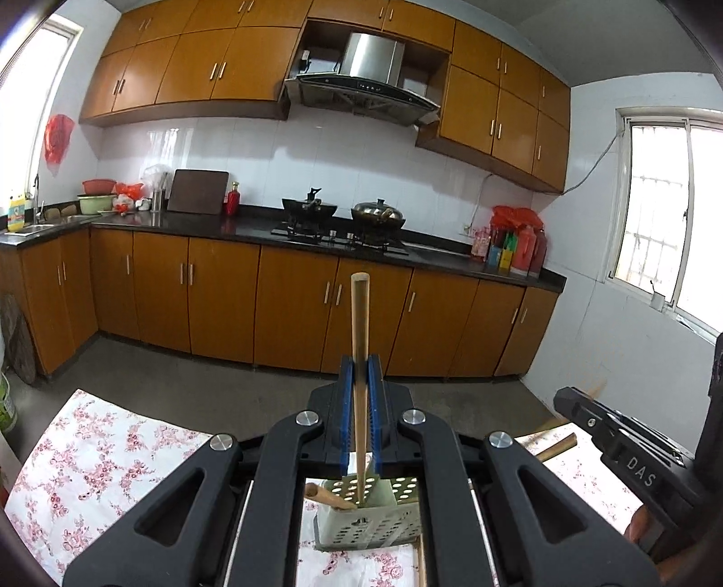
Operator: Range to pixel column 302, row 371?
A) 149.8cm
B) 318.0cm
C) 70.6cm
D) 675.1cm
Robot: A
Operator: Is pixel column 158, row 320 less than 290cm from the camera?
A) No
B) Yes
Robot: B
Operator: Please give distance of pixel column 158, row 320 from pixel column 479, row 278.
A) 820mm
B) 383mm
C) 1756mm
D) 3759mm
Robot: C
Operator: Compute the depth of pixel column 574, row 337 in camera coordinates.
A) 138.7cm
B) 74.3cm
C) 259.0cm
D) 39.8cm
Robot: A
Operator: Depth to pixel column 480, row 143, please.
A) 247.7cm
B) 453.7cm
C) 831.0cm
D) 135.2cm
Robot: D
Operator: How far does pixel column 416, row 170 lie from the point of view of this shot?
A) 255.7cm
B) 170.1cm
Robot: B
